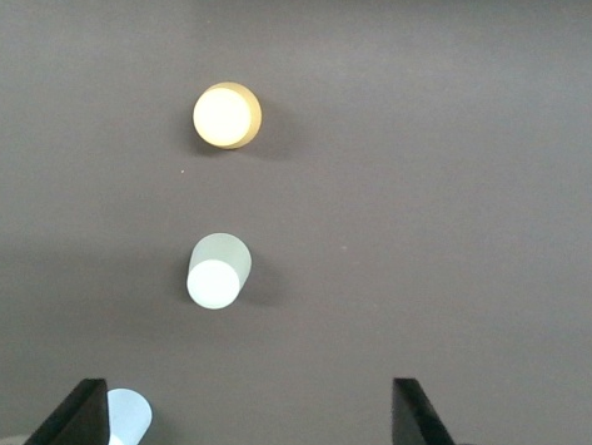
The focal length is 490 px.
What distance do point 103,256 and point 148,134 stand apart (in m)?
0.162

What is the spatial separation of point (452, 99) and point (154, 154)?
0.359 m

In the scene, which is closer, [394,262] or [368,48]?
[368,48]

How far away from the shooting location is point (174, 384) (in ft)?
2.079

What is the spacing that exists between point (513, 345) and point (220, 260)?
0.411 metres

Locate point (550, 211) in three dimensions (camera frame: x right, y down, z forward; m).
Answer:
(0.314, -0.014, 0.613)

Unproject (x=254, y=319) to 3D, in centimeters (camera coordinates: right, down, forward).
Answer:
(-5.4, 12.4, 62.2)

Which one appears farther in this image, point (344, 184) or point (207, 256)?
point (344, 184)

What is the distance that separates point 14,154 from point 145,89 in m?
0.179

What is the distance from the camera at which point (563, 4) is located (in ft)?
1.852

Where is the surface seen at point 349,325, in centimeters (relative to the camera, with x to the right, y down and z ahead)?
(6.9, 13.3, 63.0)

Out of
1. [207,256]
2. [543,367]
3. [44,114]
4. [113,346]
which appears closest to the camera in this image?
[207,256]

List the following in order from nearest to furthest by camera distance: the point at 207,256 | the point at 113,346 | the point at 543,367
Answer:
the point at 207,256
the point at 113,346
the point at 543,367

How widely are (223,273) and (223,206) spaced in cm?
11.3

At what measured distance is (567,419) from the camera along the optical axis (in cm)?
67.5

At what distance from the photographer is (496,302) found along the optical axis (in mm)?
634

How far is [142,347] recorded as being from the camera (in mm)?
621

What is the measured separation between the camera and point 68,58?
54.4 cm

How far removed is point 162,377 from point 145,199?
0.781 ft

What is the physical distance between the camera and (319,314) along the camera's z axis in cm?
62.5

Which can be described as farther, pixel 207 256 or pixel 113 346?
pixel 113 346

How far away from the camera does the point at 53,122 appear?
1.828 ft

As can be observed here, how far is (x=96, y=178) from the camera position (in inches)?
22.59
